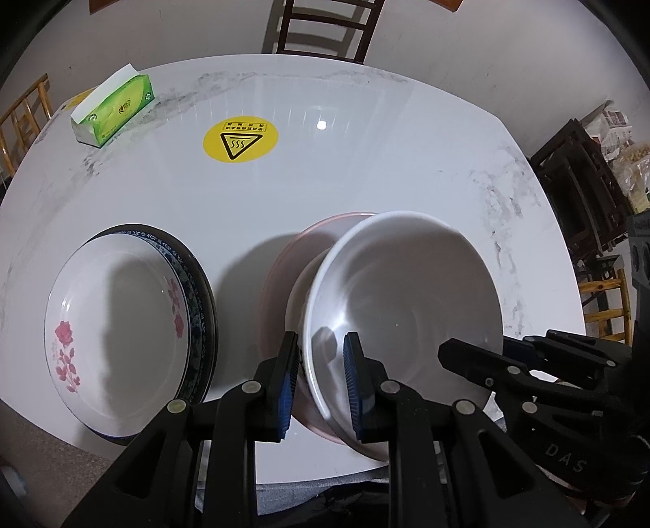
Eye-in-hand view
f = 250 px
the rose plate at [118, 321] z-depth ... 16.8 centimeters.
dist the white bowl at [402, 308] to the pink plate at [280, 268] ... 7.9 centimeters.
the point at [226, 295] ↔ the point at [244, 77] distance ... 39.5 centimeters.
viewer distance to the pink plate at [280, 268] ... 14.8 centimeters.
